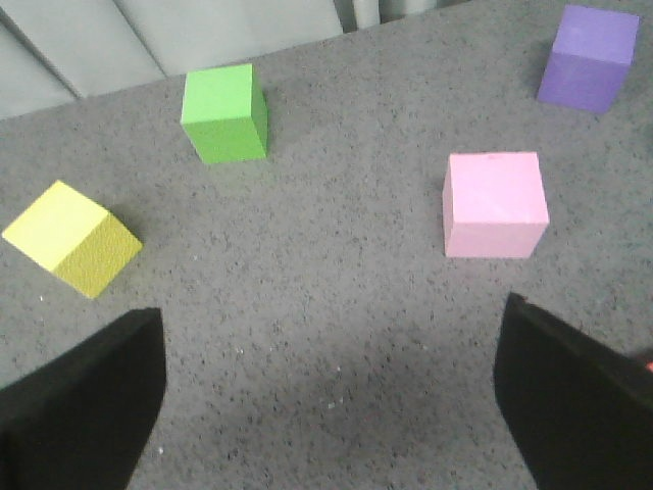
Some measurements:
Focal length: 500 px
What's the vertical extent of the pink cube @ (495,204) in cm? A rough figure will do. 6 cm
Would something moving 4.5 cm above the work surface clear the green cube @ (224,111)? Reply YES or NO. NO
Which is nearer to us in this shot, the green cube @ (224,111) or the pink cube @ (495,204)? The pink cube
